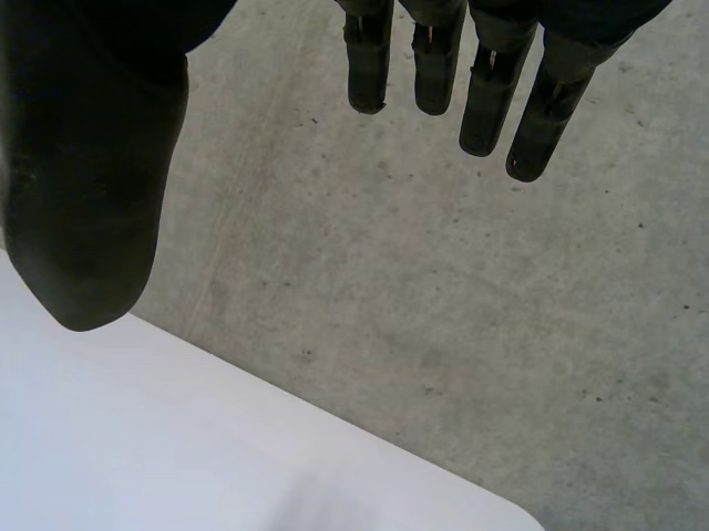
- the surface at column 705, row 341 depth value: 24.3 in.
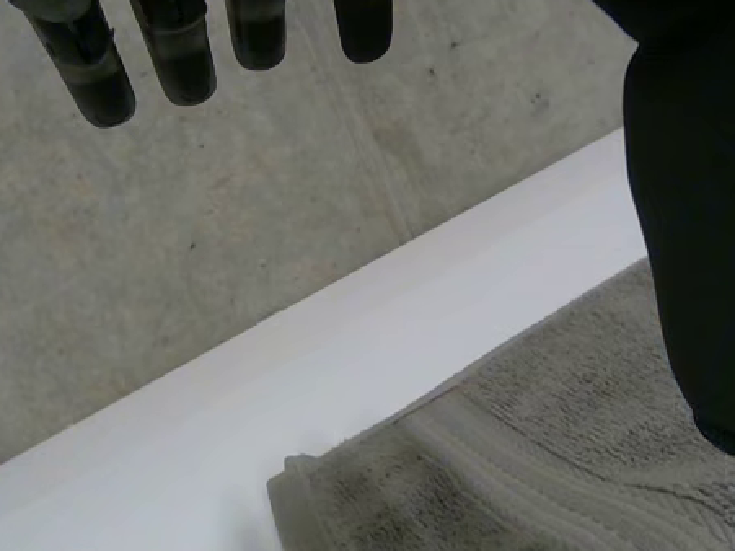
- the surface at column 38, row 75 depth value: 22.8 in.
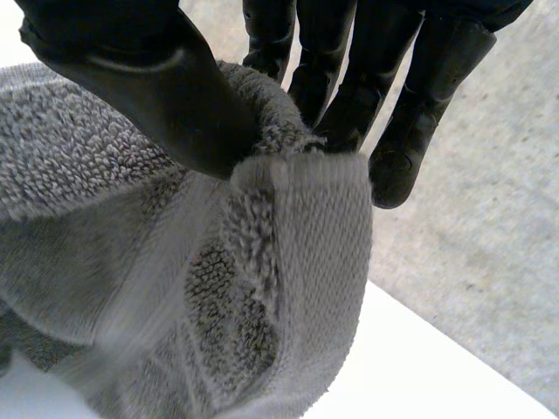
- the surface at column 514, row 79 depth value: 22.2 in.
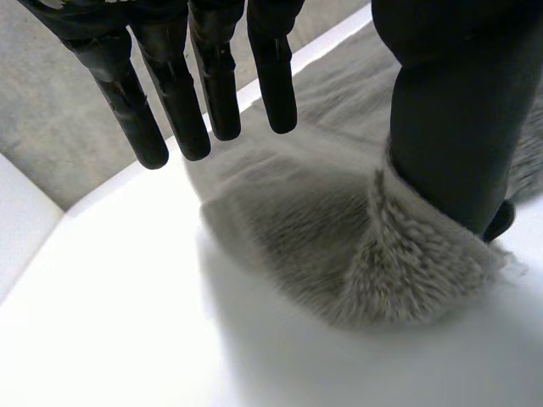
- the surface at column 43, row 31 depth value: 20.6 in.
